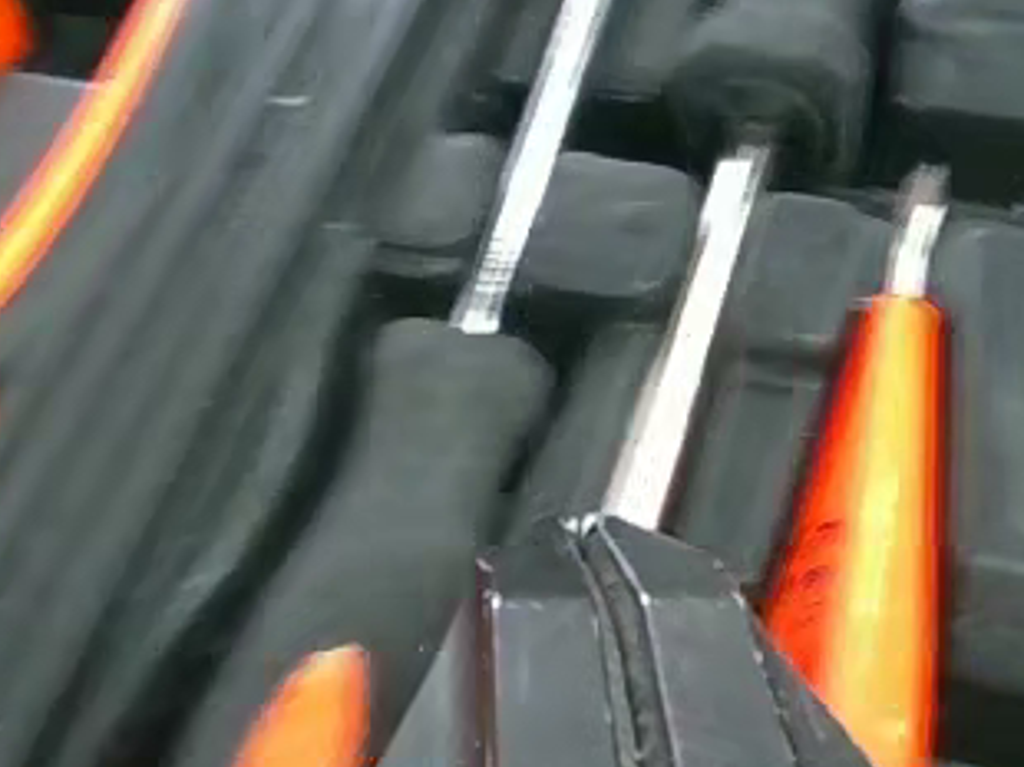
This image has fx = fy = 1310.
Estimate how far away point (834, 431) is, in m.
0.121
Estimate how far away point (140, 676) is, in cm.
11.0
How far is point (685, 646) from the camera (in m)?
0.072
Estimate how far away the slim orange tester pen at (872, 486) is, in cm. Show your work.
Real size: about 1.3 cm
Endpoints: (800, 483), (945, 490)
Apparent size = sqrt((945 - 800)^2 + (490 - 483)^2) = 145 px
Distance from the camera = focal length * real size / apparent size = 1310 * 1.3 / 145 = 11.7 cm
